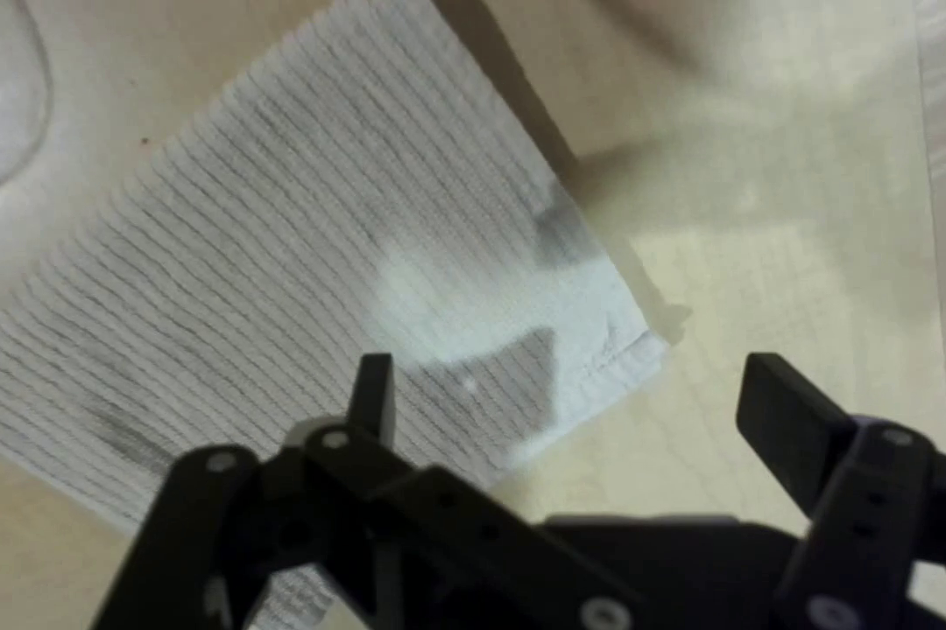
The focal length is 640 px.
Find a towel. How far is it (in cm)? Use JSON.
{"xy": [347, 221], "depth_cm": 22.4}
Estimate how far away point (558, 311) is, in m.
0.249
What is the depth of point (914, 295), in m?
0.275
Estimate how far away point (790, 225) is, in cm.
25.4
